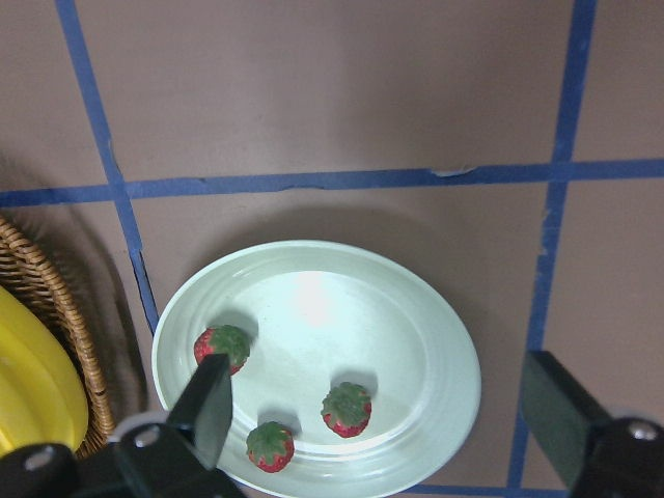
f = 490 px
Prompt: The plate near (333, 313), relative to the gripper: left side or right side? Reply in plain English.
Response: My answer: left.

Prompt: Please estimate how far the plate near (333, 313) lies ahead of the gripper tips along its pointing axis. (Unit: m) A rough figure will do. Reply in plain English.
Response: 0.13 metres from the fingertips.

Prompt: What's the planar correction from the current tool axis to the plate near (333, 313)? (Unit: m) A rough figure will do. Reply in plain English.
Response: The gripper should go 0.02 metres to the left and 0.03 metres down.

